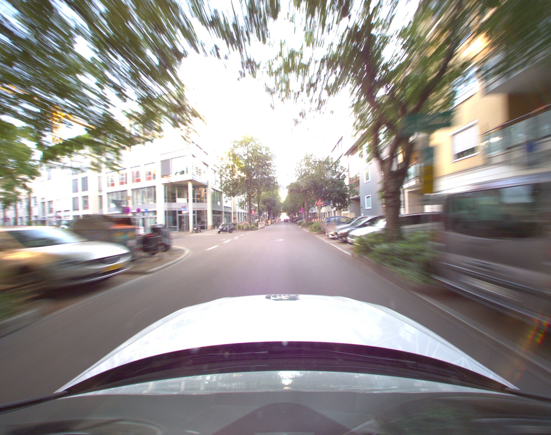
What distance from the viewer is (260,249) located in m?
9.88

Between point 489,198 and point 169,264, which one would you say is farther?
point 169,264

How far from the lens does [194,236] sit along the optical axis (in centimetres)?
2020

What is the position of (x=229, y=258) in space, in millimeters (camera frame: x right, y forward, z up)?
(-1909, 7962, -1616)

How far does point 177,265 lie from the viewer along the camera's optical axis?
7170mm

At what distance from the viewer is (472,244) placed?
2.85 m

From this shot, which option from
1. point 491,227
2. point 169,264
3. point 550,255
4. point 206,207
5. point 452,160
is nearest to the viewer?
point 550,255

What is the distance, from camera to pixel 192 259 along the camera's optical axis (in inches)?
327

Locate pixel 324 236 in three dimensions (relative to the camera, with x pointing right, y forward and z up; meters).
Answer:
(3.55, 16.26, -1.57)

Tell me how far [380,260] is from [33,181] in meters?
30.8

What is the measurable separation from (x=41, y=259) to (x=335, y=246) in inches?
402

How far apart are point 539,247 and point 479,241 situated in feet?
1.99

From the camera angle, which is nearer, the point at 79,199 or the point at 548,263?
the point at 548,263

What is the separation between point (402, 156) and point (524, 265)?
17.0 feet

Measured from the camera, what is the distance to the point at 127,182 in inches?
1344

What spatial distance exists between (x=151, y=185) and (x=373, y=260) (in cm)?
3032

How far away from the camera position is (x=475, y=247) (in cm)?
283

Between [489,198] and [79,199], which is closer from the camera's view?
[489,198]

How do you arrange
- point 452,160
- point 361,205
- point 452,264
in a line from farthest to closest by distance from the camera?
point 361,205, point 452,160, point 452,264

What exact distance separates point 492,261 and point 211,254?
8.64 metres

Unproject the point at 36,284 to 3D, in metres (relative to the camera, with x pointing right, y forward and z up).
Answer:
(-4.94, 4.20, -1.37)

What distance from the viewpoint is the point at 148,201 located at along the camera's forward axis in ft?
103

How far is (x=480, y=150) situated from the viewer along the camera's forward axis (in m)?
8.56
